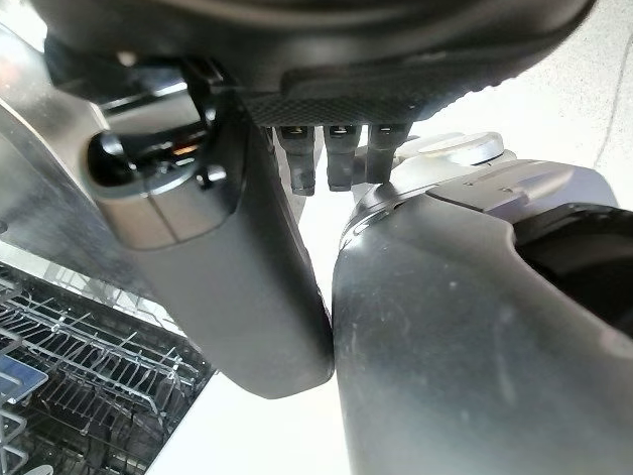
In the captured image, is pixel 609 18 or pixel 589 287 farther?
pixel 609 18

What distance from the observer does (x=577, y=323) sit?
4.1cm

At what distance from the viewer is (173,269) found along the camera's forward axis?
0.05m

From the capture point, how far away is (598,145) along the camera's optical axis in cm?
70.3

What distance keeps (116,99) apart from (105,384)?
62.0 centimetres

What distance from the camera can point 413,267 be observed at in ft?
0.22

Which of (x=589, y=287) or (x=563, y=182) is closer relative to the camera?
(x=589, y=287)

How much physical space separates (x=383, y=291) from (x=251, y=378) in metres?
0.04

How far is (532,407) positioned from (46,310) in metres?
0.72

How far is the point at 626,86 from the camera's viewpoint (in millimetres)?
668

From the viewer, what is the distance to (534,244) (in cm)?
6.6

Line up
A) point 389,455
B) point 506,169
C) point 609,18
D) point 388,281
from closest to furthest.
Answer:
point 389,455 → point 388,281 → point 506,169 → point 609,18

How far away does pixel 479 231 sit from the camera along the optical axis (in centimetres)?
6.9

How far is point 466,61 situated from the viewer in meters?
0.05

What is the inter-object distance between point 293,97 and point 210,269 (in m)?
0.04

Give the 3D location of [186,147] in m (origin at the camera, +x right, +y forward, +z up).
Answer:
(-0.019, 0.045, 0.013)

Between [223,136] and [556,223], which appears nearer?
[223,136]

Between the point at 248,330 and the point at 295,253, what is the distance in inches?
0.79

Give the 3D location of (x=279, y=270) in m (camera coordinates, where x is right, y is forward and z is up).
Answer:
(-0.007, 0.060, -0.007)

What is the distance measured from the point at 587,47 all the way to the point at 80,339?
3.828 feet

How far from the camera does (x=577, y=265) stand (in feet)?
0.19

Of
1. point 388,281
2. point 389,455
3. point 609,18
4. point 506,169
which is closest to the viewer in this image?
point 389,455

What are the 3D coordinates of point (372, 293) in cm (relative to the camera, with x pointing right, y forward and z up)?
(1.2, 6.7, -1.3)
